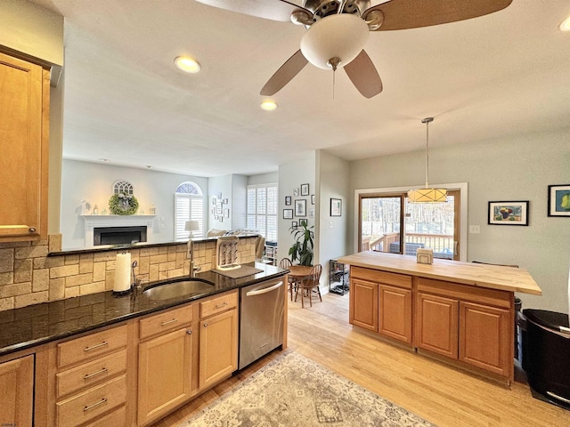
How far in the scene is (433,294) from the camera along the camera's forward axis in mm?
2393

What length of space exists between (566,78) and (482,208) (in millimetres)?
2268

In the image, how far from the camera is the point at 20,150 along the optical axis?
126 centimetres

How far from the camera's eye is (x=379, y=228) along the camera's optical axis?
195 inches

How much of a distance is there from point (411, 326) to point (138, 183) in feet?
23.9

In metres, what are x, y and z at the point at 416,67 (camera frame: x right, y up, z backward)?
(1.05, 1.17, -1.83)

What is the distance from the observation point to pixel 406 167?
4.50 m

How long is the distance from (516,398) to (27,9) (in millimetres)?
4455

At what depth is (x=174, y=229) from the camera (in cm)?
738

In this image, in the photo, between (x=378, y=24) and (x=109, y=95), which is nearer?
(x=378, y=24)

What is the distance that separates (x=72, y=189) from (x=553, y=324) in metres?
8.43

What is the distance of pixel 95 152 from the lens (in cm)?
479

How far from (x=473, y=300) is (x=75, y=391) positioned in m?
3.09

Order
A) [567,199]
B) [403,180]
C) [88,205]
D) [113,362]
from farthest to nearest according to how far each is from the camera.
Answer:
[88,205] → [403,180] → [567,199] → [113,362]

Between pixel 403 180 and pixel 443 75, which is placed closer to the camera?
pixel 443 75

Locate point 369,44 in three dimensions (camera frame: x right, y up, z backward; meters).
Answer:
(0.59, 1.19, -1.62)

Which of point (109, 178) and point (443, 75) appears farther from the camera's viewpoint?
point (109, 178)

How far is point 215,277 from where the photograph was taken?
221cm

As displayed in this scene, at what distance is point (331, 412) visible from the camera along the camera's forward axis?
1.78 m

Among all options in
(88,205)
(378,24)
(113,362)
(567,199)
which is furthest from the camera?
(88,205)

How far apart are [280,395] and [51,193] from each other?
236 cm

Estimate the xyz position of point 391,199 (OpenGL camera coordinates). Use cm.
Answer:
(221, 29, -476)

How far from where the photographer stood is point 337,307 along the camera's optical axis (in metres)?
3.83
